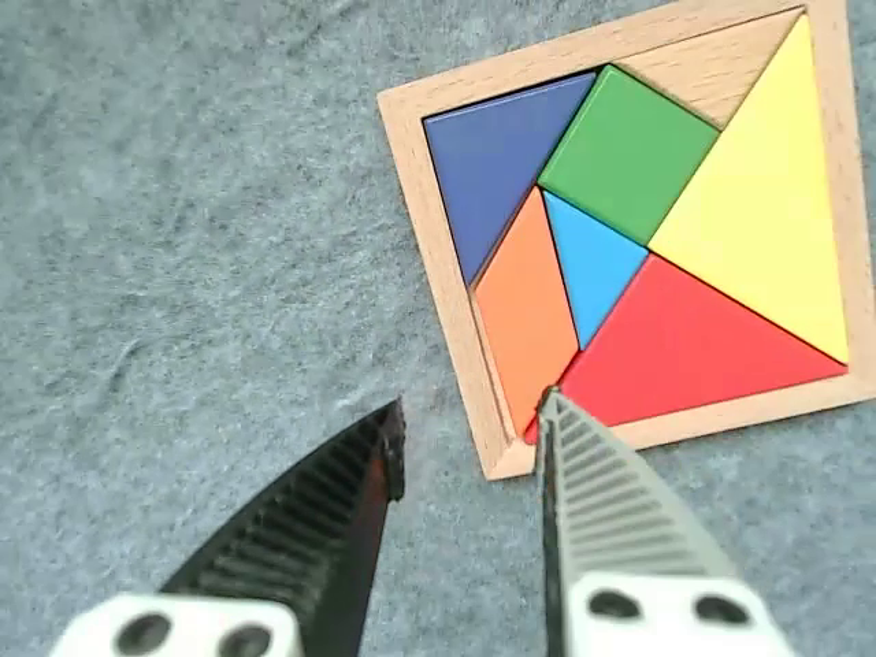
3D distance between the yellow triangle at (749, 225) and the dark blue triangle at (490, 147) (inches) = 2.9
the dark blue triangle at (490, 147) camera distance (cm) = 17.0
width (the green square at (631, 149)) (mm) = 35
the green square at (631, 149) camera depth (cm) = 16.7
